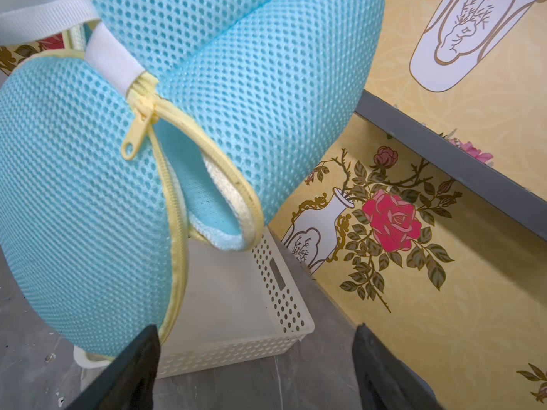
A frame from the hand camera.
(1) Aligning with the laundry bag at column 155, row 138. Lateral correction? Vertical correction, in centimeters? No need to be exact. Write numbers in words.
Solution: left four centimetres and up six centimetres
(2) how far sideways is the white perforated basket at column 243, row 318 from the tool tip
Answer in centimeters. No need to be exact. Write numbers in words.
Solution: left two centimetres
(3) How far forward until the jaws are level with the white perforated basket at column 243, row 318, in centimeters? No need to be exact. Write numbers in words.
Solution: twenty-seven centimetres
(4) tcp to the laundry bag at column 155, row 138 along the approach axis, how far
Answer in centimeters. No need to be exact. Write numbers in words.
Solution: five centimetres
